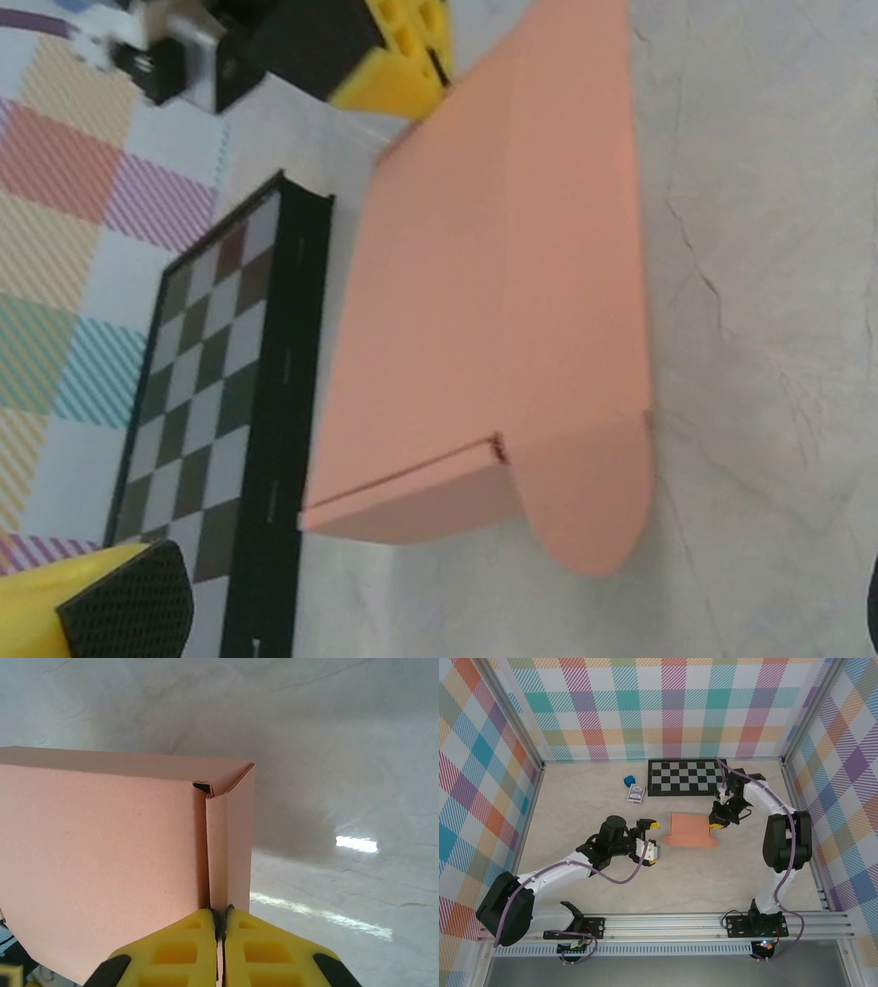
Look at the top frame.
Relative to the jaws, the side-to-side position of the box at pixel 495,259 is 0.3 inches to the left.
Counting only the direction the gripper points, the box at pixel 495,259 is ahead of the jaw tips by 4.7 inches.
